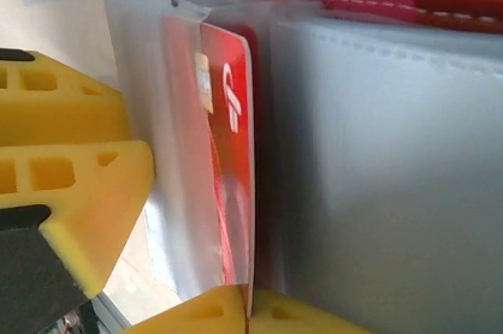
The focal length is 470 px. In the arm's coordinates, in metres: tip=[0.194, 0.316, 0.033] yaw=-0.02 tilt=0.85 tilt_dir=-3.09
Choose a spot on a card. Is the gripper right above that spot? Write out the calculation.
Card: pixel (231, 166)
Spot straight below the gripper: (283, 287)
Error right in the picture ≈ -0.009 m
Error up in the picture ≈ 0.029 m
Picture right, in the arm's axes = (cos(yaw), sin(yaw)) = (cos(-0.02), sin(-0.02)) = (1.000, -0.020)
Picture up, in the arm's axes = (-sin(yaw), cos(yaw)) = (0.020, 1.000)
Move = error right · picture right + error up · picture up = -0.009 · (1.000, -0.020) + 0.029 · (0.020, 1.000) = (-0.008, 0.029) m
New position = tip + move = (0.194, 0.316) + (-0.008, 0.029) = (0.186, 0.345) m
Length of the move = √((-0.008)² + 0.029²) = 0.030 m
Lined up (within 0.02 m)? 0.030 ≥ 0.02, so no
